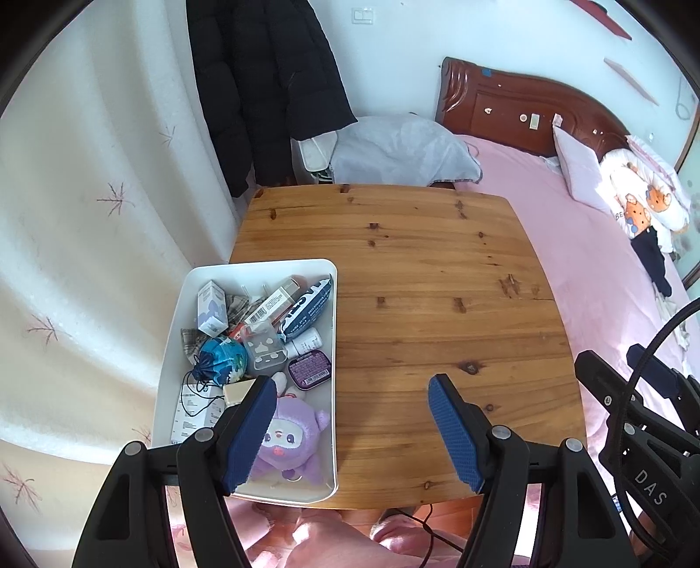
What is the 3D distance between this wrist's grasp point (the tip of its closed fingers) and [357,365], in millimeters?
264

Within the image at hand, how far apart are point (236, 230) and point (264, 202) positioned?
0.108m

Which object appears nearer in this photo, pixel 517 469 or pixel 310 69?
pixel 517 469

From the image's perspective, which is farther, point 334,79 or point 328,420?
point 334,79

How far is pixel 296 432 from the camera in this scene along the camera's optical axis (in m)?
0.277

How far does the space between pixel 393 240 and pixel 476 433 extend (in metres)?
0.454

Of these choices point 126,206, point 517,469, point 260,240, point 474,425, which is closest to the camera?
point 517,469

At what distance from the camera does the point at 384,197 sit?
0.576m

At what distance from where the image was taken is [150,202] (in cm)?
29.5

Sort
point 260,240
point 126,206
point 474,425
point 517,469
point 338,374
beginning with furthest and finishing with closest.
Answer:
1. point 260,240
2. point 338,374
3. point 126,206
4. point 474,425
5. point 517,469

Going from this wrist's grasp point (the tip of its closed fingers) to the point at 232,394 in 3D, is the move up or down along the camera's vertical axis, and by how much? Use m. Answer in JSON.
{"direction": "down", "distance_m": 0.087}

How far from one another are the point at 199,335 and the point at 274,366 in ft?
0.464

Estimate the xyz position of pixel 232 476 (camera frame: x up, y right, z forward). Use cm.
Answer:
(-5.6, -3.7, 6.6)

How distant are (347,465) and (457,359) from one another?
0.217m

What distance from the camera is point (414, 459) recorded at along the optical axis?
30.0 cm

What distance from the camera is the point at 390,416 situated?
0.337 metres

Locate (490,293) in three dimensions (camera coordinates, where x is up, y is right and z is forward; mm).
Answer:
(6, 245, 421)

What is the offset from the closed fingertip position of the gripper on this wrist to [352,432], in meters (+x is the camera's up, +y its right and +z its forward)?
(-0.149, 0.006, 0.203)

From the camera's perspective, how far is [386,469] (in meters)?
0.298

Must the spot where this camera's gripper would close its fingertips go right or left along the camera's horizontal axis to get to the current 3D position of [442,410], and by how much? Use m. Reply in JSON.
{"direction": "right", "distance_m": 0.037}

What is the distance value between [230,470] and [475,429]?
0.261 ft

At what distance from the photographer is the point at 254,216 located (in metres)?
0.583

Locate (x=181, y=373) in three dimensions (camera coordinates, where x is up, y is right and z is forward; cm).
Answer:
(-11.2, -24.5, 33.0)

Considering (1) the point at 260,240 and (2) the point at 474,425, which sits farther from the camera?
(1) the point at 260,240

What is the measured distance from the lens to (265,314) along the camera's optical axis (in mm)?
373

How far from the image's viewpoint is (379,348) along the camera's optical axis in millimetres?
393

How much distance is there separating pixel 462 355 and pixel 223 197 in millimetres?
539
